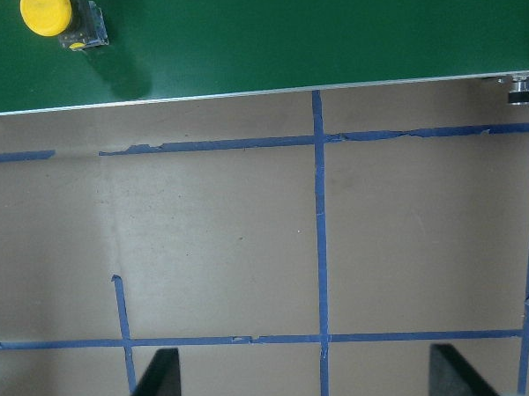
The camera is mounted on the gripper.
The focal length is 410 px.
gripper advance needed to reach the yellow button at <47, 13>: 18.7cm
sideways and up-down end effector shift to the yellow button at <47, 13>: 19.2cm to the left, 19.3cm up
